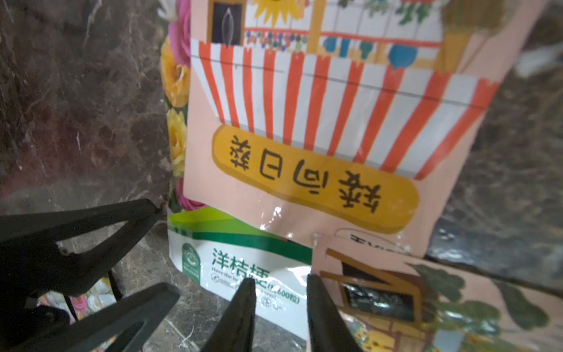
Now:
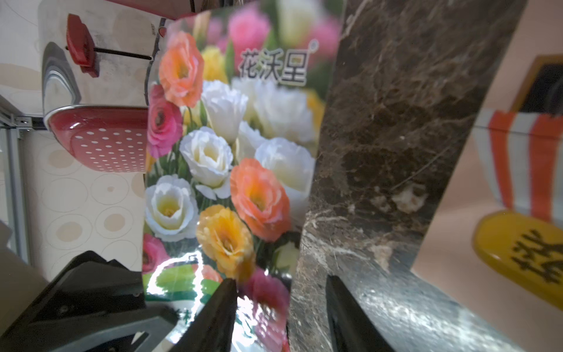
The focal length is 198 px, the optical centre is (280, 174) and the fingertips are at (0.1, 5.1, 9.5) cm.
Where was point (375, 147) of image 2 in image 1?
[148, 114]
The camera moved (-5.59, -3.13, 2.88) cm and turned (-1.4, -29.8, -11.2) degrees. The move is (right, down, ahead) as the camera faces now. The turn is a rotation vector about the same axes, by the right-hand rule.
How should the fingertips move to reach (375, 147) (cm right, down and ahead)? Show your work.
Same point in image 1: (148, 114)
Lens distortion: small
With the camera's turn undone = (148, 114) rotated by (1.4, 29.8, 11.2) degrees = (277, 107)
Shift in x = 277 - 375 = -98 px
Pixels from centre = 277 - 280 = -3 px
Depth = (focal length * move right - pixels from centre * move ahead) / shift = (198 * (-5.59) - (-3) * 2.88) / (-98) = (-1106.82 - (-8.64)) / (-98) = -1098.18 / (-98) = 11.2 cm
Right of the camera = (x - centre x) * depth / focal length = (375 - 280) * 11.2 / 198 = 5.4 cm
Down from the camera = (y - centre y) * depth / focal length = (147 - 174) * 11.2 / 198 = -1.5 cm
From the fingertips = (right, down, depth) - fingertips = (5.4, -1.5, 11.2) - (0.1, 5.1, 9.5) = (5.3, -6.6, 1.7) cm
If I closed now, would that point be between the fingertips? no
